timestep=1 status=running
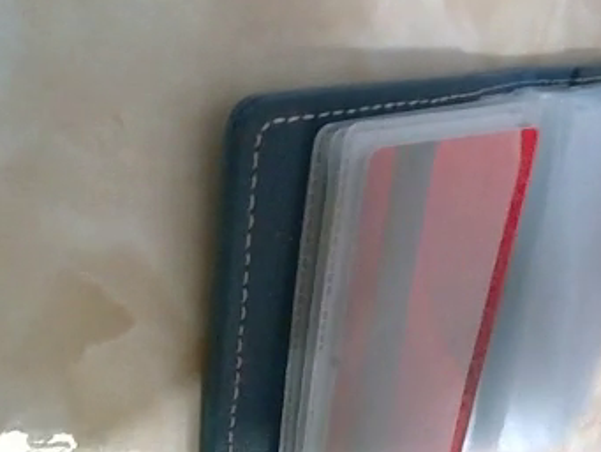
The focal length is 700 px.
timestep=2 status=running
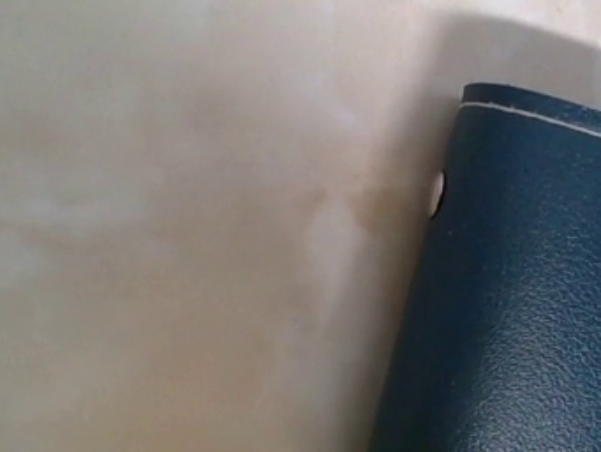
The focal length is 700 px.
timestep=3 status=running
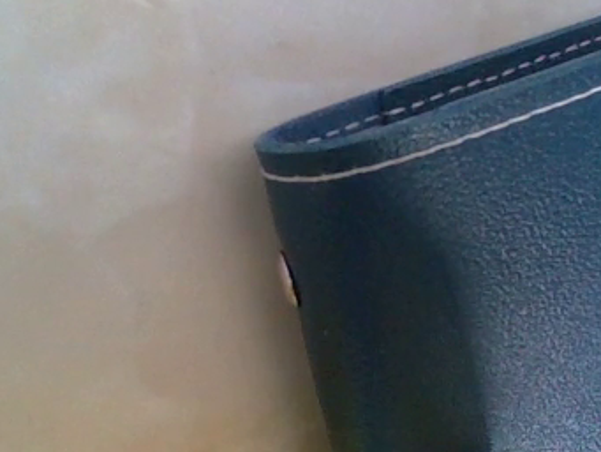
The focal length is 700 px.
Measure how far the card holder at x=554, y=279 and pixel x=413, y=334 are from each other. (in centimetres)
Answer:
2.0
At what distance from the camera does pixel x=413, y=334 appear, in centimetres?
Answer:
7.7
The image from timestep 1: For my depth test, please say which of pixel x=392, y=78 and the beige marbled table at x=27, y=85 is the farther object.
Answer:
pixel x=392, y=78
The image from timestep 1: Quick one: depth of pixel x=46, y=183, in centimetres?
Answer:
8.3
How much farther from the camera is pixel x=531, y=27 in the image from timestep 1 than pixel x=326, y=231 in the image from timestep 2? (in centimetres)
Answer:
5.2
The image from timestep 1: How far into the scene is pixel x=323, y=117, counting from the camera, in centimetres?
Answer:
10.1
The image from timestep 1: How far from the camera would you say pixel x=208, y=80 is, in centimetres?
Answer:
9.4
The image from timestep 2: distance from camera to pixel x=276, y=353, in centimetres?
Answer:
9.5
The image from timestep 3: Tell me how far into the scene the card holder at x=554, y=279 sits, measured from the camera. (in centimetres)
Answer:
8.1
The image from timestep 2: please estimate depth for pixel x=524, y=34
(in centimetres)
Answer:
10.5
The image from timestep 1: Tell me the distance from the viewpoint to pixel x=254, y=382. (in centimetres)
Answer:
11.0
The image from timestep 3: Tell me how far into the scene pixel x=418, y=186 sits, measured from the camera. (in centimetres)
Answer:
7.0
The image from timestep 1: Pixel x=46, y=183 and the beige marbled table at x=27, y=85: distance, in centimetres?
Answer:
1.1
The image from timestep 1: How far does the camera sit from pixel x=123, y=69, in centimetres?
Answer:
8.5
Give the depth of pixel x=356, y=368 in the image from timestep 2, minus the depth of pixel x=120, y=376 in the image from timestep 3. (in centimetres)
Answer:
2.3
